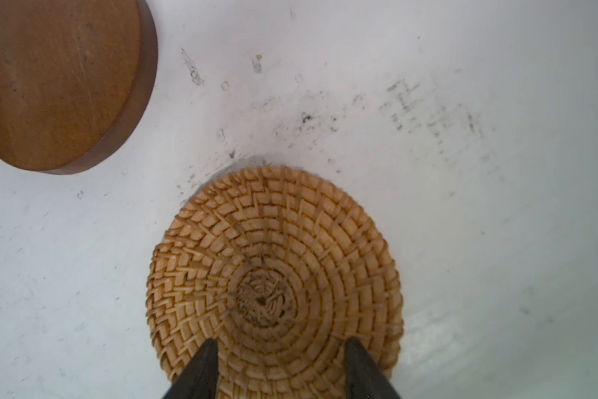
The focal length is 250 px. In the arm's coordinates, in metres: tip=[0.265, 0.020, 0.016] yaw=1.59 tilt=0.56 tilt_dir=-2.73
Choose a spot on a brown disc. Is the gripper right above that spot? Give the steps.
Brown disc: at (63, 56)
Going straight down, the gripper lands at: (281, 342)
Offset right in the picture ≈ -0.107 m
Offset up in the picture ≈ 0.120 m
Picture right, in the arm's axes = (cos(yaw), sin(yaw)) = (cos(1.59), sin(1.59)) = (-0.019, 1.000)
Picture up, in the arm's axes = (-sin(yaw), cos(yaw)) = (-1.000, -0.019)
Move = offset right × picture right + offset up × picture up = -0.107 × (-0.019, 1.000) + 0.120 × (-1.000, -0.019) = (-0.118, -0.109) m
Goal = tip + move = (0.265, 0.020) + (-0.118, -0.109) = (0.147, -0.089) m
Length of the move = √((-0.118)² + (-0.109)²) = 0.161 m
Lined up (within 0.02 m)? 0.161 ≥ 0.02, so no
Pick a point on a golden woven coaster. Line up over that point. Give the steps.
Golden woven coaster: at (273, 273)
Going straight down, the gripper lands at: (281, 342)
Offset right in the picture ≈ -0.004 m
Offset up in the picture ≈ 0.025 m
Picture right, in the arm's axes = (cos(yaw), sin(yaw)) = (cos(1.59), sin(1.59)) = (-0.019, 1.000)
Picture up, in the arm's axes = (-sin(yaw), cos(yaw)) = (-1.000, -0.019)
Move = offset right × picture right + offset up × picture up = -0.004 × (-0.019, 1.000) + 0.025 × (-1.000, -0.019) = (-0.025, -0.004) m
Goal = tip + move = (0.265, 0.020) + (-0.025, -0.004) = (0.240, 0.016) m
Length of the move = √((-0.025)² + (-0.004)²) = 0.025 m
Already lined up (within 0.02 m)? 0.025 ≥ 0.02, so no
